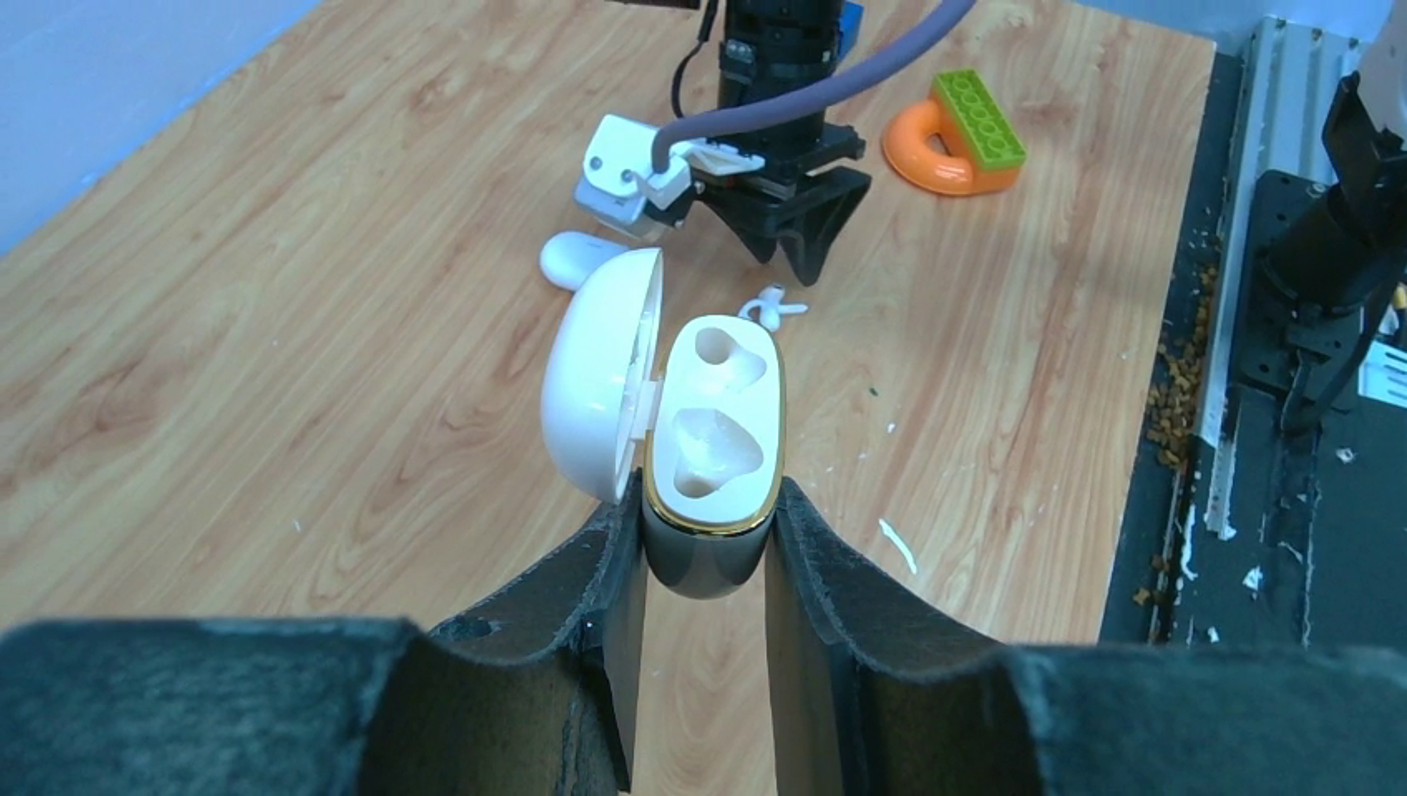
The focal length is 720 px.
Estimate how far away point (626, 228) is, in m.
0.327
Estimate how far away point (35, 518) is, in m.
0.383
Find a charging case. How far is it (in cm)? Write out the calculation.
Position in the image: (701, 410)
Edges: (570, 302), (771, 517)
Size in the image = √((771 − 570)² + (517 − 302)²) = 294 px
Actual size ≈ 4.5 cm
Depth = focal length × actual size / size in the image = 720 × 4.5 / 294 = 11.0 cm
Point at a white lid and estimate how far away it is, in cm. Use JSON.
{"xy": [598, 390], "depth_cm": 10.4}
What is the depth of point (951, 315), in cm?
46.5
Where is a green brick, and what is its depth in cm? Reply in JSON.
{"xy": [999, 153], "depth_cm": 49.3}
